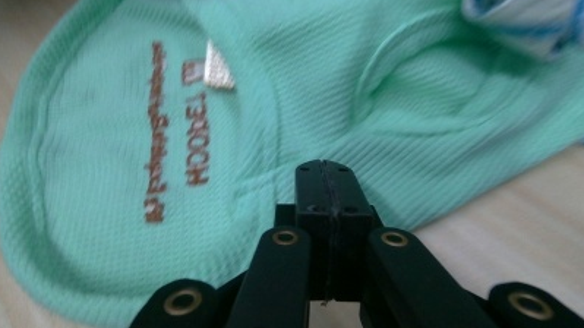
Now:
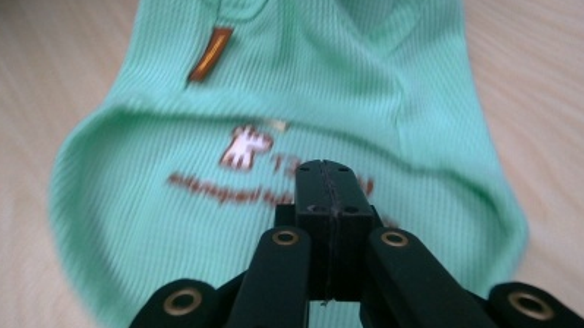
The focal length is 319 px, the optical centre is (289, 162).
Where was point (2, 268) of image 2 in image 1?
out of view
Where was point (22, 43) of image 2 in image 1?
out of view
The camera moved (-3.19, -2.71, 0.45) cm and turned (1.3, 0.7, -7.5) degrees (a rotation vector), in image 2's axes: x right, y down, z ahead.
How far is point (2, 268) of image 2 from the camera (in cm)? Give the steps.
Same point in image 1: out of view, so can't triangulate
Depth ≈ 12.6 cm
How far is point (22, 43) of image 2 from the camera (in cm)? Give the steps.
Same point in image 1: out of view, so can't triangulate
Depth ≈ 19.0 cm
